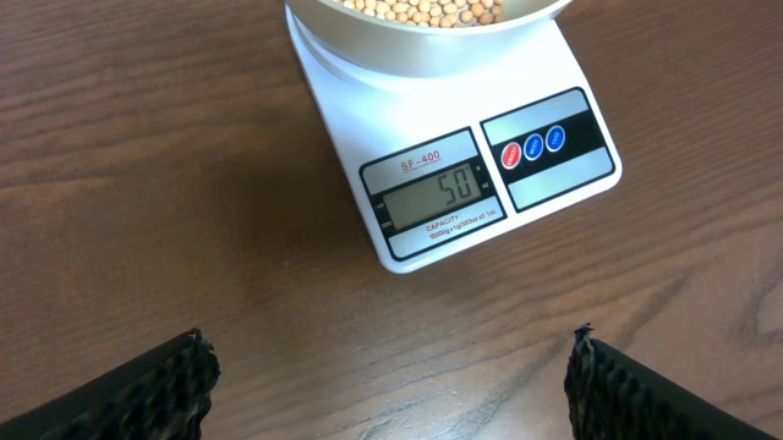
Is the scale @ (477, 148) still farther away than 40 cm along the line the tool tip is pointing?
Nope
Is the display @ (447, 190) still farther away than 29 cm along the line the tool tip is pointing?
Nope
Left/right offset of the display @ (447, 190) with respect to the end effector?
2.9 cm right
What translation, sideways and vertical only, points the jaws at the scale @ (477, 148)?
4.6 cm right, then 1.1 cm up
